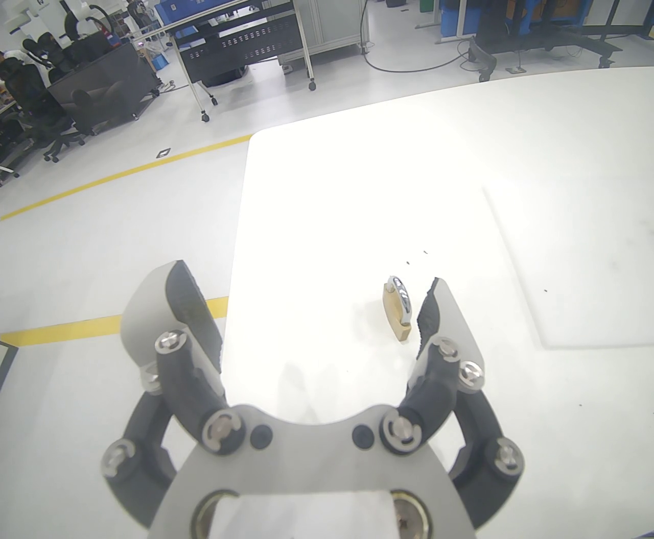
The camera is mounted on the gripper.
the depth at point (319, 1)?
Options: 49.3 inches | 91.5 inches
91.5 inches

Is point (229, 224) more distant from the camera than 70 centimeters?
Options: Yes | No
Yes

